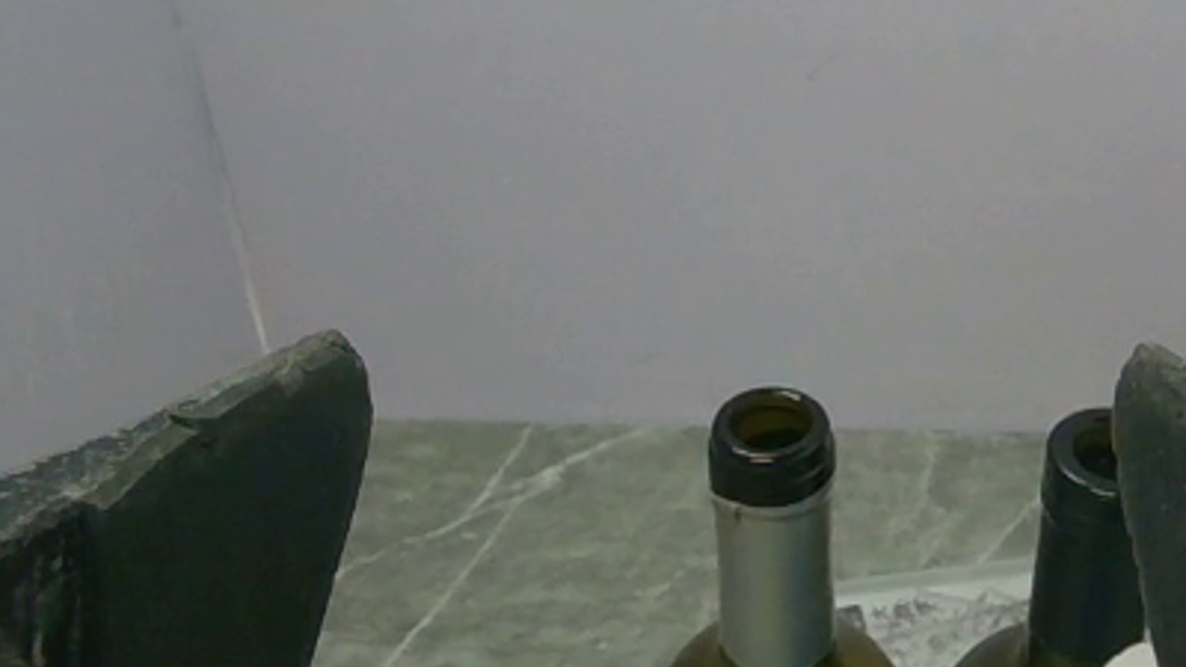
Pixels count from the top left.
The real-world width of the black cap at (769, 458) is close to 2.7 centimetres.
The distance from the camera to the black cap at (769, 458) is 28.0 centimetres.
